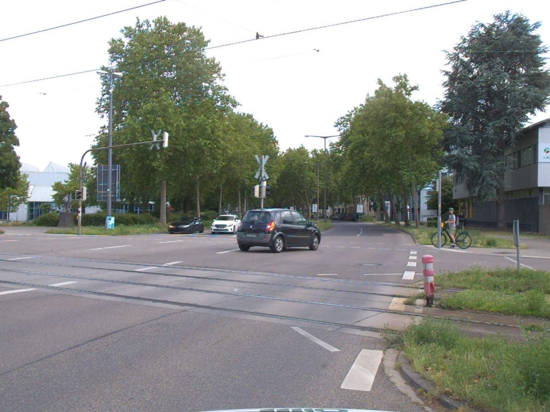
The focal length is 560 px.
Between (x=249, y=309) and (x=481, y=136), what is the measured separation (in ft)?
141

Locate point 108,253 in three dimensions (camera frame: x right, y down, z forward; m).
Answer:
(-5.82, 1.59, 19.35)

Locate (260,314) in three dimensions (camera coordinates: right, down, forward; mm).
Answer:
(-221, 1532, 8244)

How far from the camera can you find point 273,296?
10228mm

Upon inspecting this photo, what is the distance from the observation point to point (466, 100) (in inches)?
1841

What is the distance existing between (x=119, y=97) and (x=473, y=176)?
33.0 meters

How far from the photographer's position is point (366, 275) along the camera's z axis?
13.7 metres

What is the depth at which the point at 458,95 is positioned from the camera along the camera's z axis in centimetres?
4817

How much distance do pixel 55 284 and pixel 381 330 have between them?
24.1ft

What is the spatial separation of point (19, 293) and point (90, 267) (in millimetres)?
5172

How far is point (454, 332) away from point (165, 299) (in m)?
5.28

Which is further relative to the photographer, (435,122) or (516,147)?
(516,147)

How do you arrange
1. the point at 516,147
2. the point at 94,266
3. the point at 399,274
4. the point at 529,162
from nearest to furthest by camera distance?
1. the point at 399,274
2. the point at 94,266
3. the point at 529,162
4. the point at 516,147

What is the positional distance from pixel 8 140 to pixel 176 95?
1710 cm

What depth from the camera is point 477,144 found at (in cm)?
4706

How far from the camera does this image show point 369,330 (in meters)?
7.30

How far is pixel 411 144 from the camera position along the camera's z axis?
48.5 meters

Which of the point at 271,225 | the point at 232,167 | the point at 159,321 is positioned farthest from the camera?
the point at 232,167

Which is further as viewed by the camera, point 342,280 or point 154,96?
point 154,96

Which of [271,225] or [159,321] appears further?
[271,225]

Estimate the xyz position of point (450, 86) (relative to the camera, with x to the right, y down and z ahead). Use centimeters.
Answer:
(1517, -988, 4788)

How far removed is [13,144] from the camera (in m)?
54.6

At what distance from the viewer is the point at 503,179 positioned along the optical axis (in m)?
56.5
